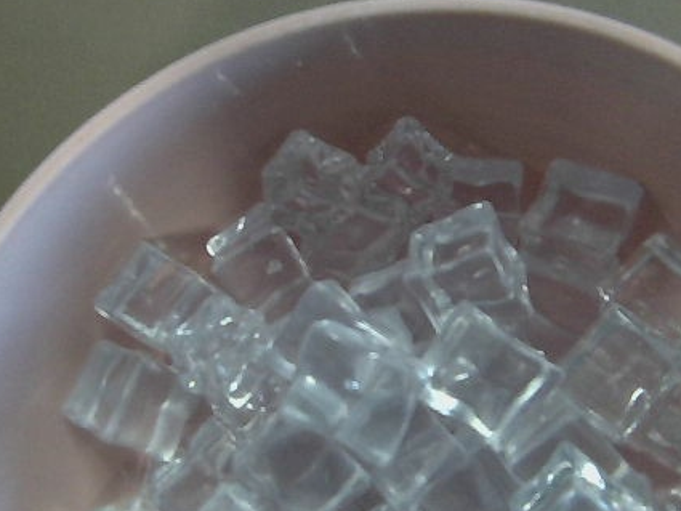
**Depth of the surface at [74, 5] minus depth of the surface at [616, 173], in cm? Just the number.**
5.8

**So how far is the surface at [119, 5] from the surface at [100, 337], in cm? Just the number.**
11.4

**Range to the surface at [100, 337], in cm? Just the number.**
18.4

